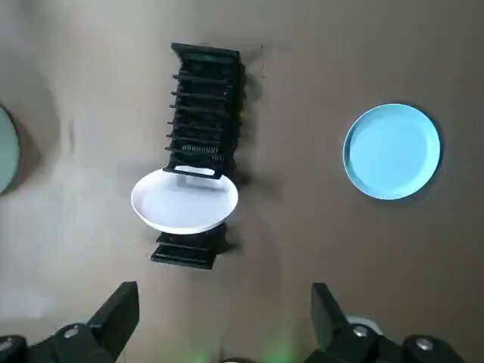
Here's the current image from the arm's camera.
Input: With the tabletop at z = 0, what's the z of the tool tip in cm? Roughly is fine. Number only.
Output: 45
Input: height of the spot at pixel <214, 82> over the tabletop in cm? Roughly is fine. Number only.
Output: 4
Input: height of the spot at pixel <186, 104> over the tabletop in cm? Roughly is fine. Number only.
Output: 3
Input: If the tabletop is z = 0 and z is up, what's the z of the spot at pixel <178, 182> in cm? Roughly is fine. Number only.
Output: 4
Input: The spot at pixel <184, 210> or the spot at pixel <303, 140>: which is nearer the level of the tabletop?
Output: spot at pixel <303, 140>
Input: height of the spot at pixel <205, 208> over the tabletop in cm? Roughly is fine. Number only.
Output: 9
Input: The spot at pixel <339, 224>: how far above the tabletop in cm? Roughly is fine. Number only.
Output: 0
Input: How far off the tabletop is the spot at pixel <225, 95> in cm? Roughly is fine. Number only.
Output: 4
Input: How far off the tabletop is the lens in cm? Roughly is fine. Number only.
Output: 60
